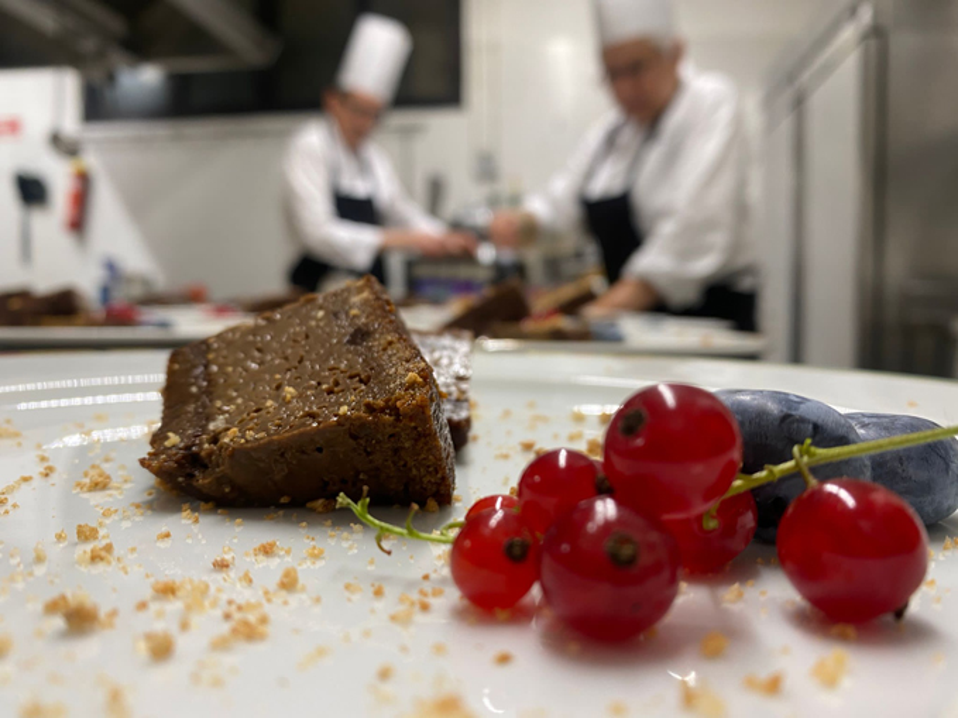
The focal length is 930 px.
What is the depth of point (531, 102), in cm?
478.8
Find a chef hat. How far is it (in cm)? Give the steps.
Position in the image: (376, 57)
Endpoints: (364, 92), (388, 17)
Apparent size = √((388 − 364)² + (92 − 17)²) = 79 px
Real size ≈ 30.3 cm
Depth = focal length × real size / apparent size = 930 × 30.3 / 79 = 356.7 cm
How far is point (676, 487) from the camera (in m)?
0.79
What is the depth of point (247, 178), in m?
4.91
